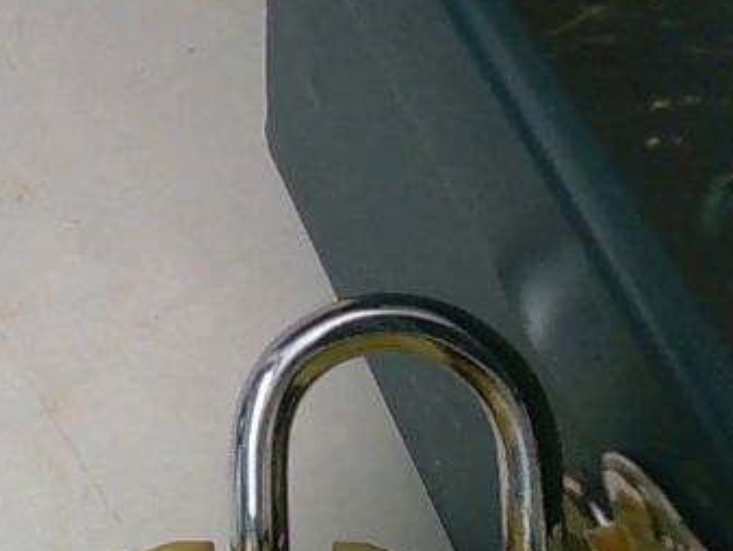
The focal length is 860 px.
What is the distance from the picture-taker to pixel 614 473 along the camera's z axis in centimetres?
6.6

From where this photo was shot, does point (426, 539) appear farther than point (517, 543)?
Yes

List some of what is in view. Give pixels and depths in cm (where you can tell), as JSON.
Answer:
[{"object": "silver shackle", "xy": [382, 337], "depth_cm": 6.9}, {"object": "blue starry tin", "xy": [480, 196]}]

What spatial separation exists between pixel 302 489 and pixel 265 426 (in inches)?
2.52

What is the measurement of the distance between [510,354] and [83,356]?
0.09 metres

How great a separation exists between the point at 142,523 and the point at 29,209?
59mm

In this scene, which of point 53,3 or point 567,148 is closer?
point 567,148

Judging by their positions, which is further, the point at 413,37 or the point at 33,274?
the point at 33,274

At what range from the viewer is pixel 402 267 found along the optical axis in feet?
0.33

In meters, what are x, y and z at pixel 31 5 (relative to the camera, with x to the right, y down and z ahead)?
(-0.065, -0.053, 0.160)

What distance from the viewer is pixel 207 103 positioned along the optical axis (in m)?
0.15

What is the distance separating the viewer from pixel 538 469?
0.07 meters

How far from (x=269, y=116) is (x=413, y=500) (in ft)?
0.21

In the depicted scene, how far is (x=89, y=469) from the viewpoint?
13.0 centimetres

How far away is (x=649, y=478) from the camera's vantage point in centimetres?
6.3

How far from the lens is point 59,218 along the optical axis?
145 mm

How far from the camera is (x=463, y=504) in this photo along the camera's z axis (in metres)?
0.12

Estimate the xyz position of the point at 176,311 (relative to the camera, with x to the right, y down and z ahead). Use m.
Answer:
(-0.032, 0.006, 0.140)
